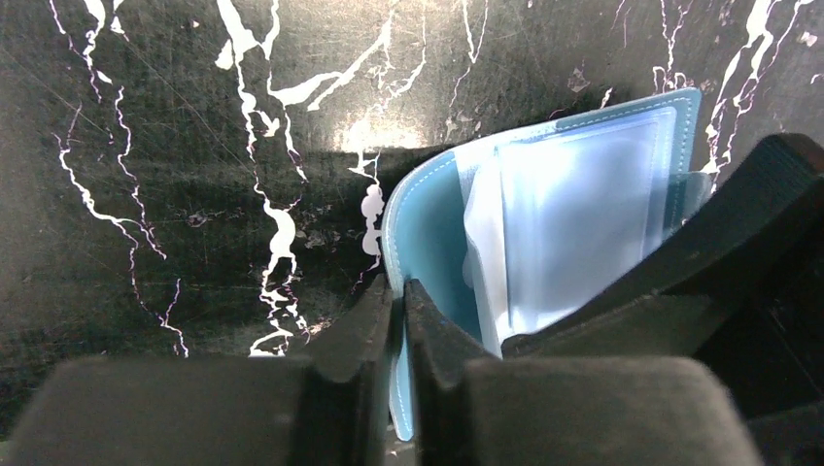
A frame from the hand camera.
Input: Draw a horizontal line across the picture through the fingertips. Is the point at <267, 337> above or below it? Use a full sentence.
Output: The point at <267, 337> appears below the fingertips in the picture.
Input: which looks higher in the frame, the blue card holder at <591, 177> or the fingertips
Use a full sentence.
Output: The blue card holder at <591, 177> is higher in the frame.
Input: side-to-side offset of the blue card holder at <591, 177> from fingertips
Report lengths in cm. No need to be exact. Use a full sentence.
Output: The horizontal offset in the image from the tool tip to the blue card holder at <591, 177> is 8 centimetres right.
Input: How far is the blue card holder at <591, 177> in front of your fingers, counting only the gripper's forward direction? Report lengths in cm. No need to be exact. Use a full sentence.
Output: The along-axis distance from the fingertips to the blue card holder at <591, 177> works out to 5 centimetres.
